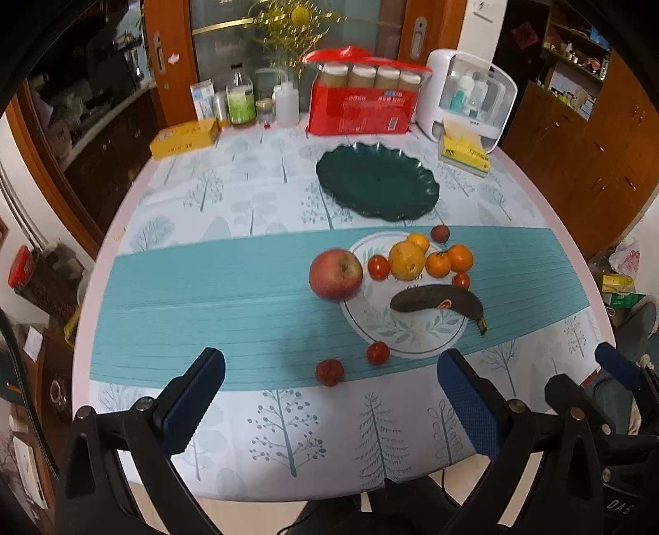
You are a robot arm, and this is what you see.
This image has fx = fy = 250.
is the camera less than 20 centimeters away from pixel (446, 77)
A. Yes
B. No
B.
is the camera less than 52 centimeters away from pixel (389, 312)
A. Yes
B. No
A.
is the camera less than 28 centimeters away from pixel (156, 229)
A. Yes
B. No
B.
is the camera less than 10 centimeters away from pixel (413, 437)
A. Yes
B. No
B.
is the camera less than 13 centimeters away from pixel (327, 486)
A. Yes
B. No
B.
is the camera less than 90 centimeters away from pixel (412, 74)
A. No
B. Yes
B.
